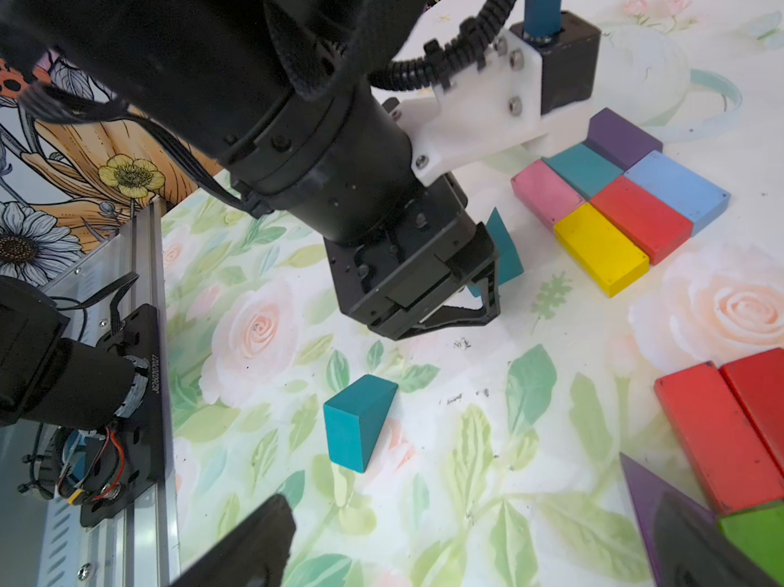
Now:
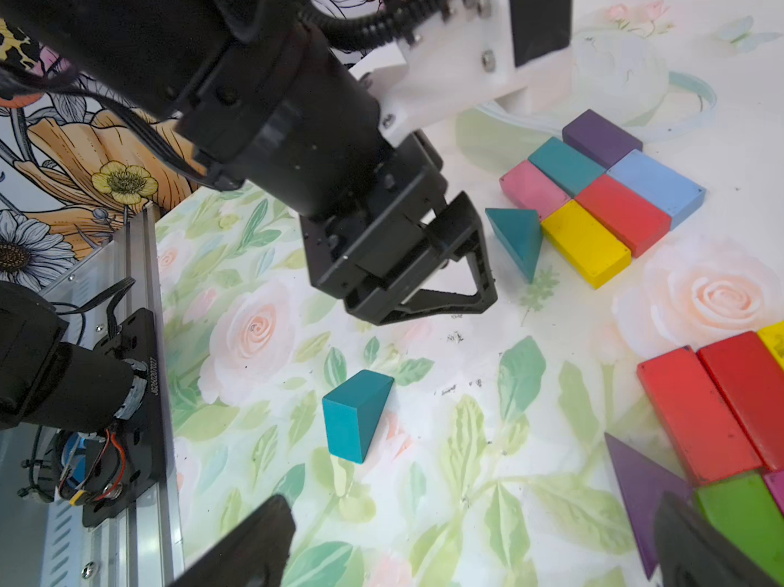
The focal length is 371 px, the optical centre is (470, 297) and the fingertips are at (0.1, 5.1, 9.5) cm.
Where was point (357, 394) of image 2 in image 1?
[359, 400]
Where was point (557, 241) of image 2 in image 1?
[570, 245]
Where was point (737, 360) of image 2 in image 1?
[764, 378]
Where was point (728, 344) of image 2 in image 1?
[754, 361]
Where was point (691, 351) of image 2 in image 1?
[713, 368]
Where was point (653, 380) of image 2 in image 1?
[672, 396]
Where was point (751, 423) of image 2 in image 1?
[779, 447]
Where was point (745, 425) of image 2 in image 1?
[773, 450]
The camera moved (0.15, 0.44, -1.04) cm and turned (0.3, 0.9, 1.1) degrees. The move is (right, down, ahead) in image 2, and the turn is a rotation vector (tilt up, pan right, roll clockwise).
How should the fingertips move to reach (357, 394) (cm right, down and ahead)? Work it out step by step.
Match in image 1: (359, 400)
Lens distortion: small
Without the rotation = (359, 400) rotated by (-0.3, -0.9, -1.1) degrees = (354, 405)
Parallax in y = 405 - 394 = 11 px
Pixels from centre = 405 - 297 = 108 px
Depth = (focal length * move down - pixels from centre * move ahead) / parallax = (371 * 0.44 - 108 * (-1.04)) / 11 = (163.24 - (-112.32)) / 11 = 275.56 / 11 = 25.1 cm
Right of the camera: about -7.7 cm
Down from the camera: about 6.1 cm
From the fingertips = (right, down, depth) - fingertips = (-7.7, 6.1, 25.1) - (0.1, 5.1, 9.5) = (-7.8, 1.0, 15.6) cm
If I closed now, would that point be between the fingertips? no
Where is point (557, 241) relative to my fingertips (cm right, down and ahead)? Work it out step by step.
Match in image 1: (570, 245)
Lens distortion: small
Without the rotation = (570, 245) rotated by (-0.3, -0.9, -1.1) degrees = (563, 245)
Parallax in x = 563 - 557 = 6 px, too small to triangulate
Depth: about 25.6 cm
Right of the camera: about 6.0 cm
Down from the camera: about -3.6 cm
From the fingertips = (right, down, depth) - fingertips = (6.0, -3.6, 25.6) - (0.1, 5.1, 9.5) = (5.9, -8.7, 16.1) cm
If I closed now, would that point be between the fingertips? no
